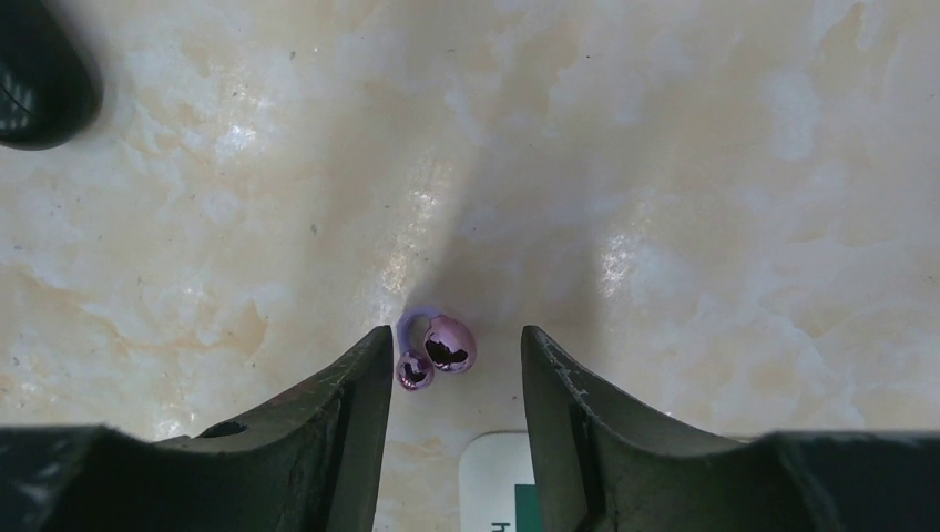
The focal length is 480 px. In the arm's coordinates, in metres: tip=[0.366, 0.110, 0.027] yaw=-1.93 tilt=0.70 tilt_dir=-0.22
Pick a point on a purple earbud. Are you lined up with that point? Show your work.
Purple earbud: pixel (448, 355)
Where the gripper would land, going straight down: (460, 328)
Gap right in the image ≈ -0.004 m
Gap up in the image ≈ -0.008 m
Image right, in the arm's axes = (cos(yaw), sin(yaw)) = (cos(-1.93), sin(-1.93)) = (-0.352, -0.936)
Image up, in the arm's axes = (-sin(yaw), cos(yaw)) = (0.936, -0.352)
Move = gap right × image right + gap up × image up = -0.004 × (-0.352, -0.936) + (-0.008) × (0.936, -0.352) = (-0.006, 0.007) m
New position = tip + move = (0.366, 0.110) + (-0.006, 0.007) = (0.360, 0.117) m
Distance to move = √((-0.006)² + 0.007²) = 0.009 m
Lined up (within 0.02 m)? 0.009 < 0.02, so yes
